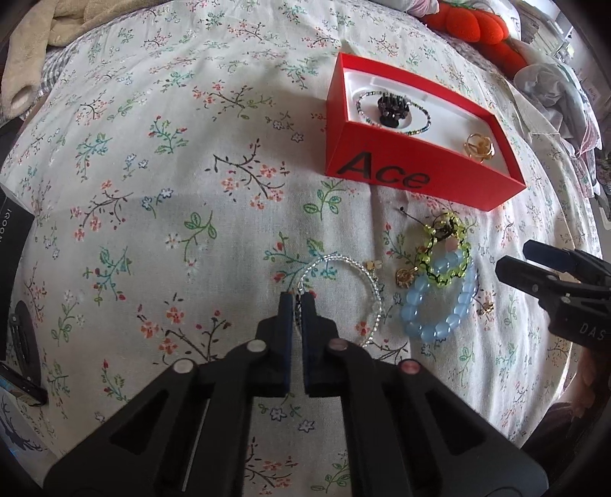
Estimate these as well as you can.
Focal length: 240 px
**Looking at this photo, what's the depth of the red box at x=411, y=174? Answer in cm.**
15.1 centimetres

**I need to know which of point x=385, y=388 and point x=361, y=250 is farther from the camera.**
point x=361, y=250

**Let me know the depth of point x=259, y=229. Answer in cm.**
14.7 centimetres

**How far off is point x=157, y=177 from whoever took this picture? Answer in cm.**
14.2 centimetres

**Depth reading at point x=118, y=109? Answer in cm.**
15.7 centimetres

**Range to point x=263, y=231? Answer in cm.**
14.7 centimetres

